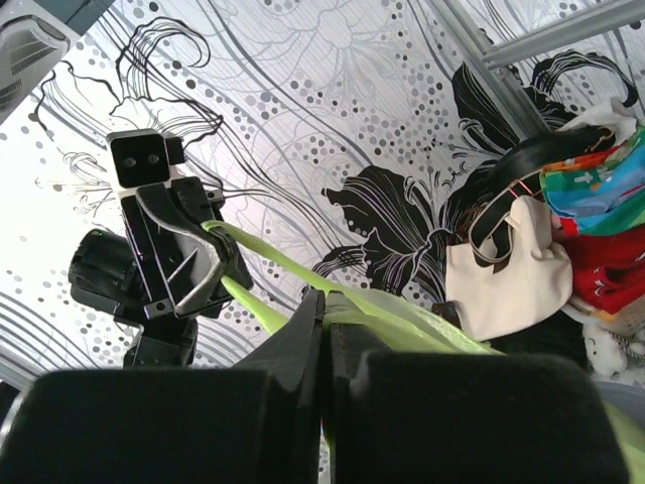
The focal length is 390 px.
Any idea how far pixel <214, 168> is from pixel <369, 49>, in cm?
About 37.1 cm.

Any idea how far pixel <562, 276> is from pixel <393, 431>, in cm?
About 68.1 cm.

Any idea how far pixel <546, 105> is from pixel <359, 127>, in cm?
About 37.3 cm.

